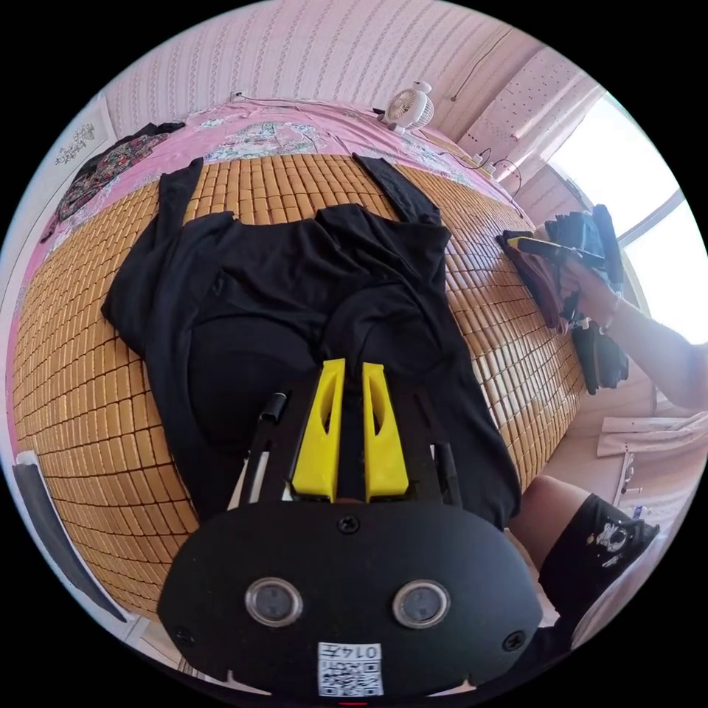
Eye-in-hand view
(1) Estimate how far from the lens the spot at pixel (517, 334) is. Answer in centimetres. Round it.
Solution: around 34 cm
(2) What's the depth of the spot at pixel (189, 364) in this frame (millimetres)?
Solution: around 158 mm
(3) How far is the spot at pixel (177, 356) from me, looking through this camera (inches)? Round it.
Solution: around 6 in
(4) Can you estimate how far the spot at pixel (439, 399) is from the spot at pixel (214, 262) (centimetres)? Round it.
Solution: around 31 cm
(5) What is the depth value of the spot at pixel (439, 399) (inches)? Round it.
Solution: around 9 in
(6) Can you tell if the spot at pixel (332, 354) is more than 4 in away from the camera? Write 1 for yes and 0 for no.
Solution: 1
